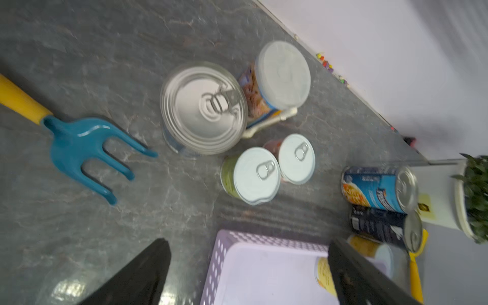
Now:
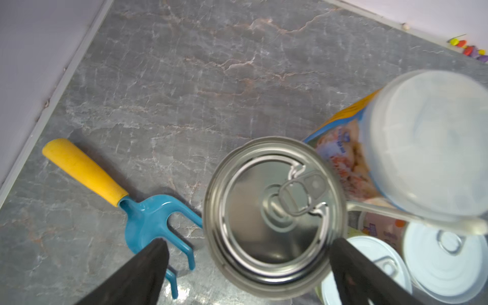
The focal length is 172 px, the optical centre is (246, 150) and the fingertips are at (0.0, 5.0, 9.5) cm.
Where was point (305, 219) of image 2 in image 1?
[226, 116]
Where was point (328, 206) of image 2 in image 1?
[239, 110]
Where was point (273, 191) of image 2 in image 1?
[207, 97]
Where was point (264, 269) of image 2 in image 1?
[201, 140]
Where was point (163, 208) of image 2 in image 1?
[97, 131]
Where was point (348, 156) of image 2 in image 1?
[250, 83]
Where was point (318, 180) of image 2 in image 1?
[234, 94]
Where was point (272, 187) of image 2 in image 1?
[207, 95]
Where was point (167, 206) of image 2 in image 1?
[102, 130]
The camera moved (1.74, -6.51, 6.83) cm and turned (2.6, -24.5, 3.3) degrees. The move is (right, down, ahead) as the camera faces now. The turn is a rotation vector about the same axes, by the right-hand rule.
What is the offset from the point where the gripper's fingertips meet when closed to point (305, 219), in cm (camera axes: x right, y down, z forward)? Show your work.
Match in image 1: (226, 116)
Lens distortion: small, but non-square pixels can throw off triangulation
Estimated depth ≈ 10.3 cm
Right of the camera ≈ 3.6 cm
Down from the camera ≈ 3.9 cm
From the fingertips = (right, down, depth) - fingertips = (3.6, 3.9, 10.3) - (0.0, 5.0, 9.5) = (3.6, -1.1, 0.8) cm
Is that point where the fingertips would close? maybe
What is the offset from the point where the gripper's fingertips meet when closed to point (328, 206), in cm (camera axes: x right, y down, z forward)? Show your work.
Match in image 1: (239, 110)
Lens distortion: small, but non-square pixels can throw off triangulation
Estimated depth ≈ 10.3 cm
Right of the camera ≈ 4.9 cm
Down from the camera ≈ 3.2 cm
From the fingertips = (right, down, depth) - fingertips = (4.9, 3.2, 10.3) - (0.0, 5.0, 9.5) = (4.9, -1.8, 0.8) cm
Is that point where the fingertips would close? no
